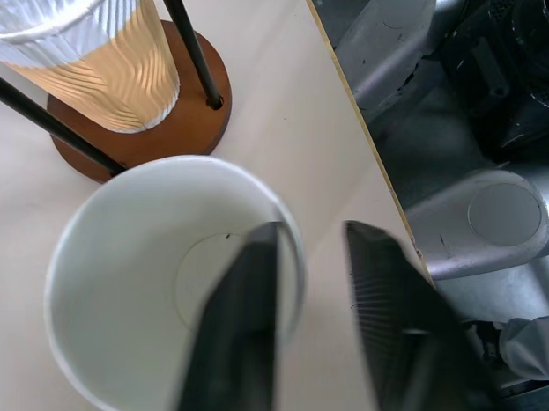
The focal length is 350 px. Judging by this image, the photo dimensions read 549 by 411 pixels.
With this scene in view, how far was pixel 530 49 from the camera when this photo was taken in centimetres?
26.0

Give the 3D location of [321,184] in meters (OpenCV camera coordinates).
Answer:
(0.027, -0.012, 0.199)

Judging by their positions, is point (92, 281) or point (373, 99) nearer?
point (92, 281)

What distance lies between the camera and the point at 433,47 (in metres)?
0.343

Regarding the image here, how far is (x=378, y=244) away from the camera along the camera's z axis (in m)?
0.083

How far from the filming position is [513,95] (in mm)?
284

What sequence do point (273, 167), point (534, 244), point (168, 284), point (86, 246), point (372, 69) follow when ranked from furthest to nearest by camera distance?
1. point (372, 69)
2. point (534, 244)
3. point (273, 167)
4. point (168, 284)
5. point (86, 246)

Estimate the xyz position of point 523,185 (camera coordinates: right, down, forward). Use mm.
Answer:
(211, -17, 289)

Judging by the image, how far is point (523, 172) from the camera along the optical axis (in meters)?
0.297

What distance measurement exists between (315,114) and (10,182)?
0.609 ft

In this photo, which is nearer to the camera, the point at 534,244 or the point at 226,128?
the point at 226,128

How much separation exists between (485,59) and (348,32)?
154mm

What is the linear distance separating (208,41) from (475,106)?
0.255 m

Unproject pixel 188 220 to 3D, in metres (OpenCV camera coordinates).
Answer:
(-0.037, 0.007, 0.151)

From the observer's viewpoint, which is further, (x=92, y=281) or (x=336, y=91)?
(x=336, y=91)

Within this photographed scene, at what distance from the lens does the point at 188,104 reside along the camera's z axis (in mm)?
203

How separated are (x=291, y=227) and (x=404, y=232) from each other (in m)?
0.100

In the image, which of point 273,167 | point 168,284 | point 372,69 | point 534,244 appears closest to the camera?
point 168,284

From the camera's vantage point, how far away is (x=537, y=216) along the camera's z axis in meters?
0.284

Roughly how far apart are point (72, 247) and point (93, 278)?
1.4 cm

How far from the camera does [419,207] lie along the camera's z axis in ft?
1.204

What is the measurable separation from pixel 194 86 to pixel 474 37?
0.258m

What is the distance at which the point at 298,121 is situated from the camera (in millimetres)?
207
